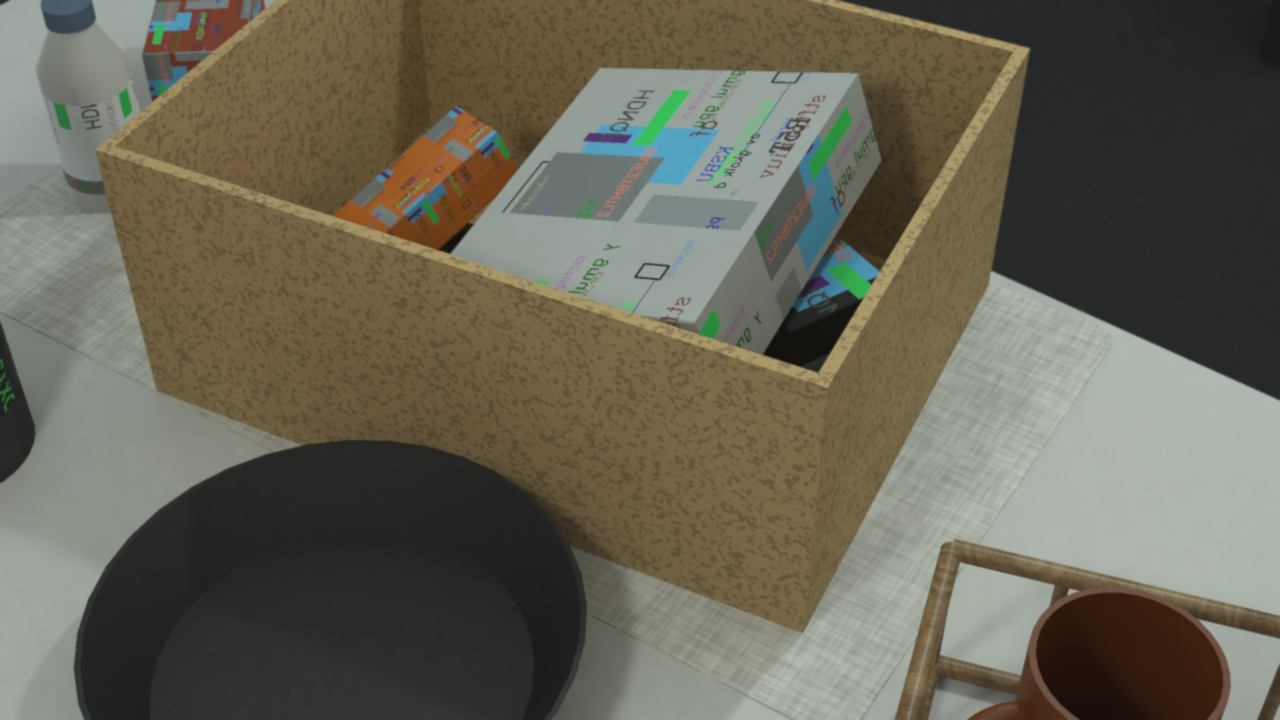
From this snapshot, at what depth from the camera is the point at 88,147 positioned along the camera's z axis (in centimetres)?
110.2

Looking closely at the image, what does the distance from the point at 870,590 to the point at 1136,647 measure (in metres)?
0.160

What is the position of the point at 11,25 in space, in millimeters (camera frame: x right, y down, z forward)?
(-463, -247, 1304)

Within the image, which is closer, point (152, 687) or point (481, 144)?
point (152, 687)

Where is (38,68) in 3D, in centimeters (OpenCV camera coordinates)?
(-36.7, -17.8, 108.0)

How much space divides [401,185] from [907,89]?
11.65 inches

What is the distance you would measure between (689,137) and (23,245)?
1.461 ft

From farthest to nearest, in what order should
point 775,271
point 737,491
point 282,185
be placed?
point 282,185, point 775,271, point 737,491

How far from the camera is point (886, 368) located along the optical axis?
0.876 meters

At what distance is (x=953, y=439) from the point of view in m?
0.986

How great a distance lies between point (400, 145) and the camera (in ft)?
3.854

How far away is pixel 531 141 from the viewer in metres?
1.172

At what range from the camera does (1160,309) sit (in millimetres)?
2332

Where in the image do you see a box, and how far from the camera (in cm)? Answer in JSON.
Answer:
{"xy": [687, 195], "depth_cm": 91.8}

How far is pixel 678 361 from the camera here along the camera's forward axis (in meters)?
0.803

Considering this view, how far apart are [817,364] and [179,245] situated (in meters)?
0.347

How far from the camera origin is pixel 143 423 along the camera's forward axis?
39.28 inches

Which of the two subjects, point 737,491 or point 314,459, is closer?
point 737,491
